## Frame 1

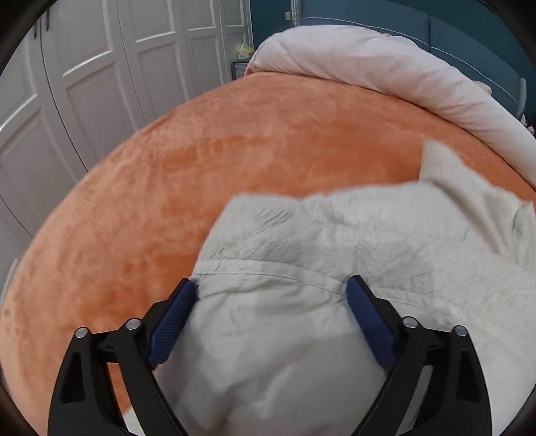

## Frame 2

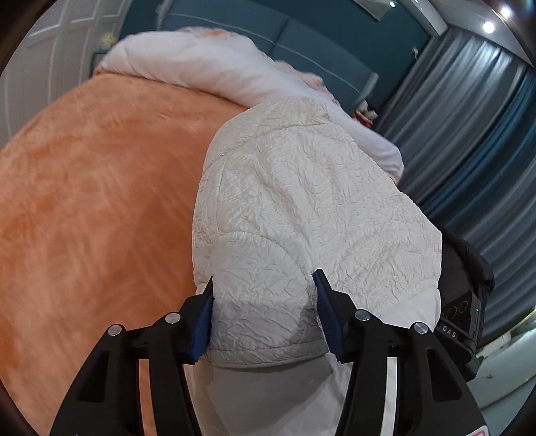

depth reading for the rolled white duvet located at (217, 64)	60.6 cm
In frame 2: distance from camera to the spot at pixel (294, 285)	10.3 cm
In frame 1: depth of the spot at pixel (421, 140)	28.6 cm
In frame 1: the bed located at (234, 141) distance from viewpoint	26.5 cm
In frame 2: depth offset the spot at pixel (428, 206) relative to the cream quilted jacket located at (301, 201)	108.5 cm
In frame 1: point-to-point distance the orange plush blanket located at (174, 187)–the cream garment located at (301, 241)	15.7 cm
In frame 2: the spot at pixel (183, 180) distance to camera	37.3 cm
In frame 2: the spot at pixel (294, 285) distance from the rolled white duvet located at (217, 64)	84.9 cm
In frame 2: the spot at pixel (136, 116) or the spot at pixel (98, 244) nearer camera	The spot at pixel (98, 244)
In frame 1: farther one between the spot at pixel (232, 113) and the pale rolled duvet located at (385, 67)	The pale rolled duvet located at (385, 67)
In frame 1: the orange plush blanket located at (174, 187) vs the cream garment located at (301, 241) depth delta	8.4 cm
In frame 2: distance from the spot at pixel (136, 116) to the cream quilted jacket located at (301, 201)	56.0 cm
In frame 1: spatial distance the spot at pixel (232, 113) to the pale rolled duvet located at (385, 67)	50.0 cm
